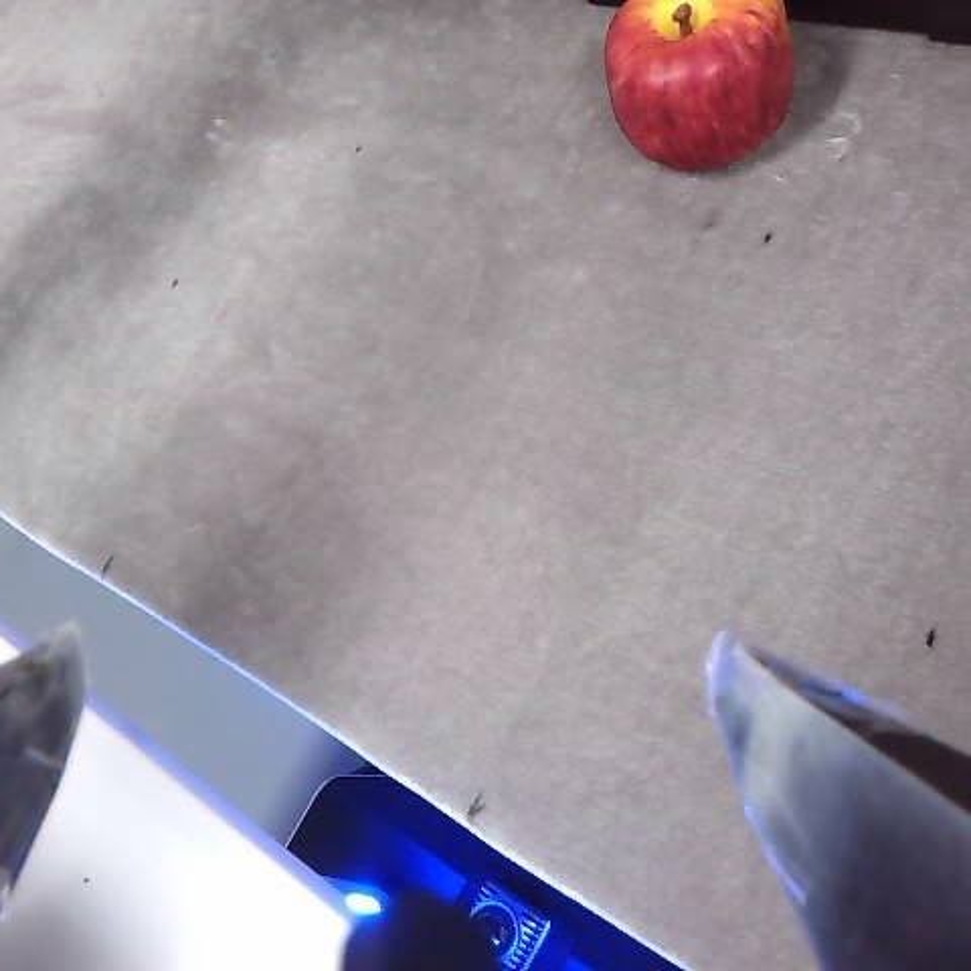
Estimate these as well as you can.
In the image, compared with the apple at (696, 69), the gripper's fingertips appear lower.
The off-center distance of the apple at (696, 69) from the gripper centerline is 10.7 centimeters right.
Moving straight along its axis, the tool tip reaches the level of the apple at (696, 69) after 24.9 centimeters.
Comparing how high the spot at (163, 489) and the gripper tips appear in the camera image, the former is higher.
